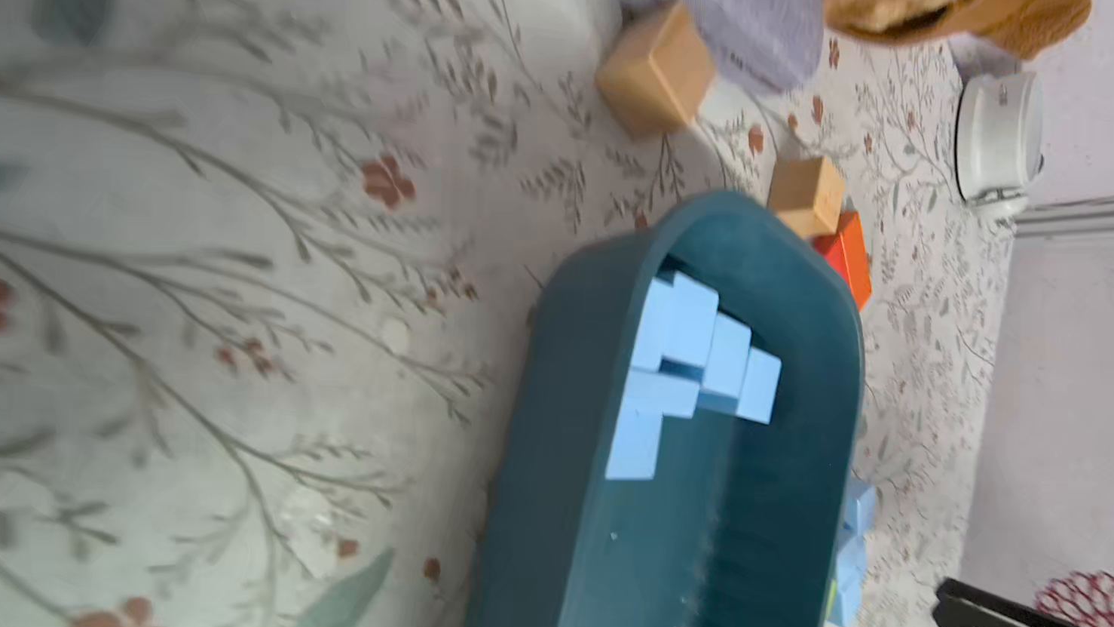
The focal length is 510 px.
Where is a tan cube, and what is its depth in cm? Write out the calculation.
Pixel: (655, 75)
Edges: (630, 27), (687, 124)
Size in the image = √((687 - 630)² + (124 - 27)²) = 113 px
Real size ≈ 4.1 cm
Depth = focal length × real size / size in the image = 510 × 4.1 / 113 = 18.5 cm
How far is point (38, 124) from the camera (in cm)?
10.3
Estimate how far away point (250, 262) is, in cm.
12.8
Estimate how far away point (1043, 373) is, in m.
0.749
